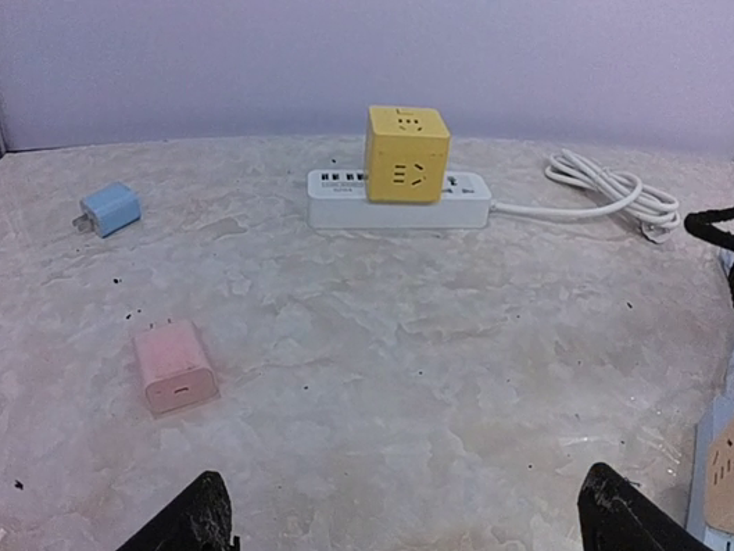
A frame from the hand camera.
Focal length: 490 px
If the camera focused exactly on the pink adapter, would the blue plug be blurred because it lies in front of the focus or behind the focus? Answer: Behind the focus.
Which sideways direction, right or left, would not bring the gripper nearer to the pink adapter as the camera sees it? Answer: Right.
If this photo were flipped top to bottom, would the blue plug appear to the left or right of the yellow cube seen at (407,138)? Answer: Left.
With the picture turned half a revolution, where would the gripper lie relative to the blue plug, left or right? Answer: Left.
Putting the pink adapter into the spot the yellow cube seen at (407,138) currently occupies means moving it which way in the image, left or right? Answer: Right.
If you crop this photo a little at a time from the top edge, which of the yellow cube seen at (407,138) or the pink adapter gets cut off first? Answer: The yellow cube.
